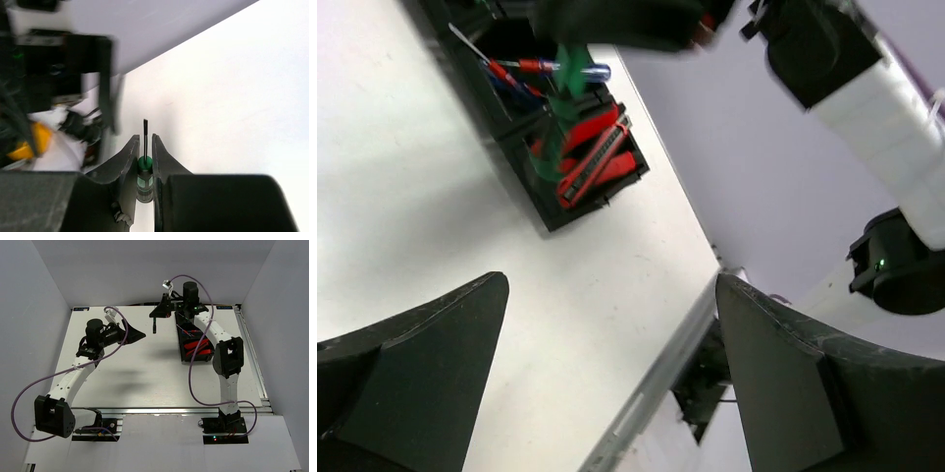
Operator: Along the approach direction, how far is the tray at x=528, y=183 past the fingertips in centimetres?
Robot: 25.4
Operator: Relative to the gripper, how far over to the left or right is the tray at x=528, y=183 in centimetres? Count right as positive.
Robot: -10.8
